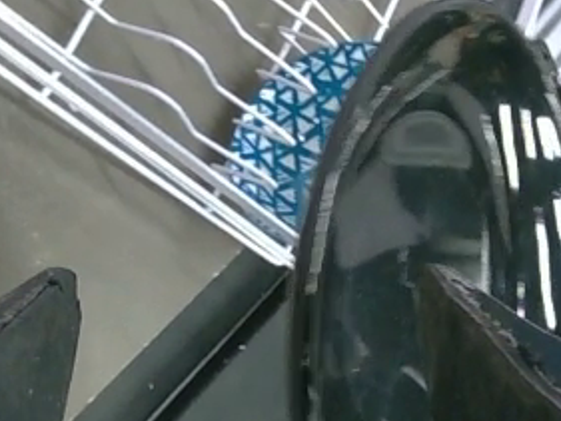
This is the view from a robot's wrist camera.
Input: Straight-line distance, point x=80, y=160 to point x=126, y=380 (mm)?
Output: Around 109 mm.
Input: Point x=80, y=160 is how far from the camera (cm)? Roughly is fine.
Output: Around 36 cm.
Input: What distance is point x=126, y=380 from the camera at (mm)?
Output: Around 381 mm.
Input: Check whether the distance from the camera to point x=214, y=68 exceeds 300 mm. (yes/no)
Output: Yes.
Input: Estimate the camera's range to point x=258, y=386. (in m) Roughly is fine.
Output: Around 0.43 m.
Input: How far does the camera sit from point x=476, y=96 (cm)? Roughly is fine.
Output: Around 21 cm.
